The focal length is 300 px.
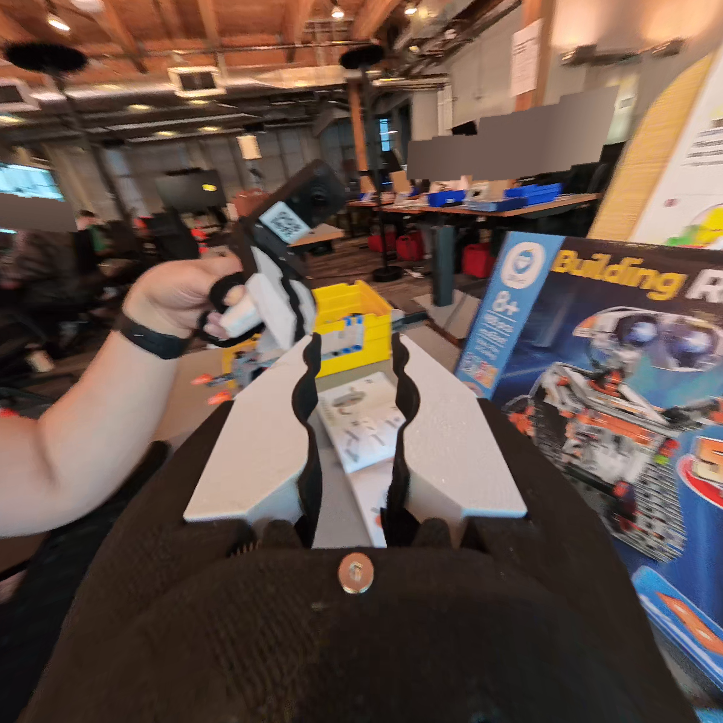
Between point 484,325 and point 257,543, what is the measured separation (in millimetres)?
321

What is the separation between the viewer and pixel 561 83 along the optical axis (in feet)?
15.142

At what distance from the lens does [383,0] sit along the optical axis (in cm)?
434.7

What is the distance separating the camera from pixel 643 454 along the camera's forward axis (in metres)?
0.202

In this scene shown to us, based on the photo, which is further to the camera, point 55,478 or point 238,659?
point 55,478

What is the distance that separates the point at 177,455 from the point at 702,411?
26.8 centimetres

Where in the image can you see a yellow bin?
(352, 313)

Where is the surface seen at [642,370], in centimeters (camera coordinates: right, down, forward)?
(19.1, 0.6, 20.6)

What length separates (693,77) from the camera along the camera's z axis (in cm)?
24.7

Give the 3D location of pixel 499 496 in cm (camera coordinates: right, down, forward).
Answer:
(3.0, 2.9, 6.6)

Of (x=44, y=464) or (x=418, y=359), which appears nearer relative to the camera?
(x=418, y=359)

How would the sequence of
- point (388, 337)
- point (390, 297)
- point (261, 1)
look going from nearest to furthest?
point (388, 337) < point (390, 297) < point (261, 1)

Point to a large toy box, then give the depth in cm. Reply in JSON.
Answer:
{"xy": [606, 391], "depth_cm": 22.4}

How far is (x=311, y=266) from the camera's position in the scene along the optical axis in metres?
4.490

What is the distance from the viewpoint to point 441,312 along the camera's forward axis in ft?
2.376

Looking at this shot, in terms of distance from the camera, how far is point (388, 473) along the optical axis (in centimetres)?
33.8

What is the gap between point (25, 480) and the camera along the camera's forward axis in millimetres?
286

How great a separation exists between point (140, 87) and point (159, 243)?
5065 millimetres

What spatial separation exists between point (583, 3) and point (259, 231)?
21.860ft
